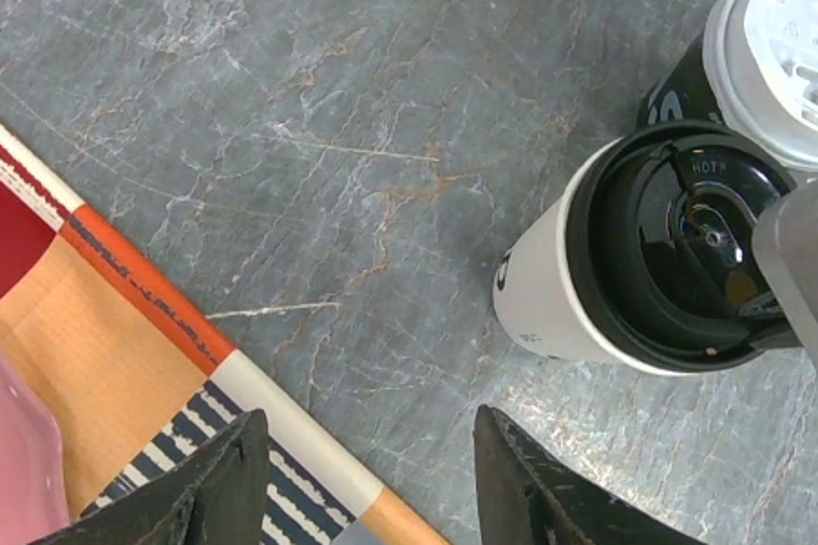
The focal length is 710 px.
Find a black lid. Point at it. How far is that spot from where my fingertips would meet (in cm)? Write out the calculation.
Where the fingertips would meet: pixel (369, 424), depth ~ 14.9 cm
Black lid: pixel (663, 216), depth ~ 23.6 cm
Ahead = object depth - fingertip depth = 23.6 - 14.9 = 8.7 cm
Right of the fingertips ~ 9.7 cm
Down from the fingertips ~ -5.8 cm
Distance = sqrt(ahead**2 + right**2 + down**2) = sqrt(8.7**2 + 9.7**2 + (-5.8)**2) = 14.3 cm
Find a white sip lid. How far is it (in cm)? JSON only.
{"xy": [808, 53], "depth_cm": 28.3}
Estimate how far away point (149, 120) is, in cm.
33.5
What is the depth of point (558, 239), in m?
0.248
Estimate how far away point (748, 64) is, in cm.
27.4
